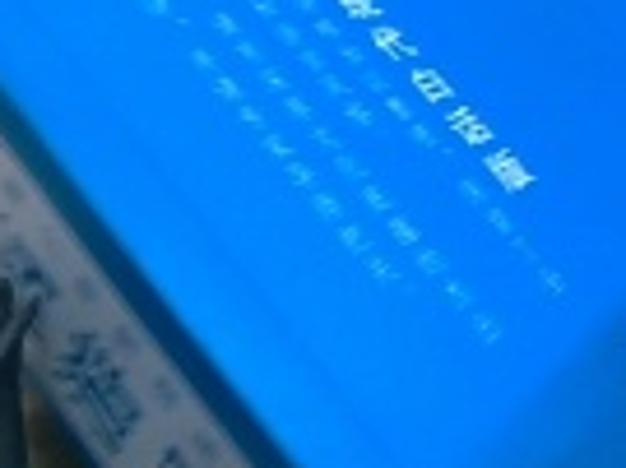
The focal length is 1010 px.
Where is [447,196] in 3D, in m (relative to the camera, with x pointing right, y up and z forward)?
(0.014, 0.004, 0.104)

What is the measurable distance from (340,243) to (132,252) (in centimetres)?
2.0

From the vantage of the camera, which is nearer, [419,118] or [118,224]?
[118,224]

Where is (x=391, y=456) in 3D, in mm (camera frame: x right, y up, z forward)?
(6, -18, 82)

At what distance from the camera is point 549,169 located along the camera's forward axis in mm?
114

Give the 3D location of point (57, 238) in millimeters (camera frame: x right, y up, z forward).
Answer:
(-23, 0, 89)

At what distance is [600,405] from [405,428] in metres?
0.02

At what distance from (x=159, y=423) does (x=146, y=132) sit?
0.03 meters

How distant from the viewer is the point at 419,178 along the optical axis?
0.339ft

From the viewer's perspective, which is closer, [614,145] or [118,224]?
[118,224]

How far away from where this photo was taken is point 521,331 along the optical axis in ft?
0.32

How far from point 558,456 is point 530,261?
0.02 meters

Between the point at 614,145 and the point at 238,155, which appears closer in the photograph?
the point at 238,155

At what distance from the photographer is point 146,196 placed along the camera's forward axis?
8.7 cm

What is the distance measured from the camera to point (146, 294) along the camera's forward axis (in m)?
0.08

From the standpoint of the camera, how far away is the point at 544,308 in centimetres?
10.0

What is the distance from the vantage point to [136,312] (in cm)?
8.5

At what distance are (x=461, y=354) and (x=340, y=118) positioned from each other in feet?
0.09

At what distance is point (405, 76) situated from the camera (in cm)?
11.2

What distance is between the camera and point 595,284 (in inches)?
4.16
